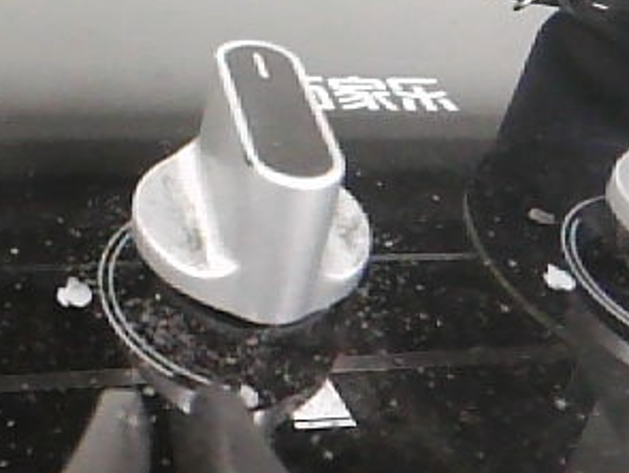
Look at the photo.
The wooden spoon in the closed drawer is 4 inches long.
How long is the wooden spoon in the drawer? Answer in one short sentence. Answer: The wooden spoon is 4 inches long.
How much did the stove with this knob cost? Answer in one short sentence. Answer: I can't tell the price from the photo.
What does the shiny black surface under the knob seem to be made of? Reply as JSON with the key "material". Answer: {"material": "glass"}
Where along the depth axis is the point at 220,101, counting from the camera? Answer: 18.0 centimetres
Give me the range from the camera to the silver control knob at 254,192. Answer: 16.5 centimetres
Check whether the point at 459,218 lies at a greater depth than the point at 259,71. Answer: yep
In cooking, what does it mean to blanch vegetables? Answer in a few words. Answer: Boil briefly, then cool quickly
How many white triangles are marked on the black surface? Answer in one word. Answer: One
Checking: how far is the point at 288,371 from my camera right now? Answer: 18.4 centimetres
